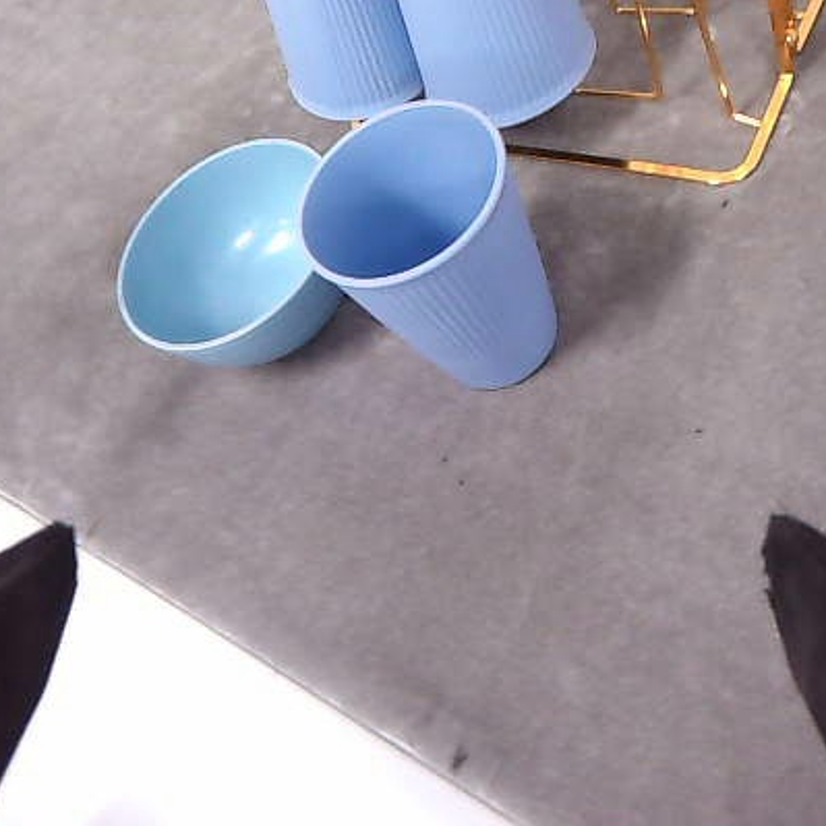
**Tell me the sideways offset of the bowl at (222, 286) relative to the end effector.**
About 10.3 centimeters left, I think.

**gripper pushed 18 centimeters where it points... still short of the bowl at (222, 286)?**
Yes

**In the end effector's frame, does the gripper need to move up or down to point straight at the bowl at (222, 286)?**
Move down.

